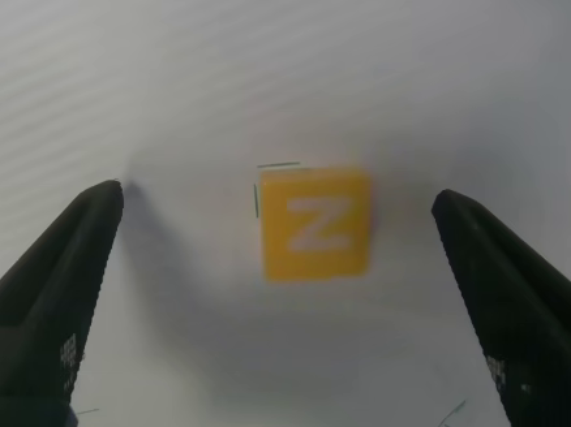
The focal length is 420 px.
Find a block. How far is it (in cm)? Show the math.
Location: (316, 198)
Endpoints: (261, 224), (369, 224)
Size in the image = 369 - 261 = 108 px
Real size ≈ 3.0 cm
Depth = focal length · real size / size in the image = 420 · 3.0 / 108 = 11.7 cm
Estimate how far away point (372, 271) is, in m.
0.14
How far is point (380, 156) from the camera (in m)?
0.13
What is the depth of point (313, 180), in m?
0.11
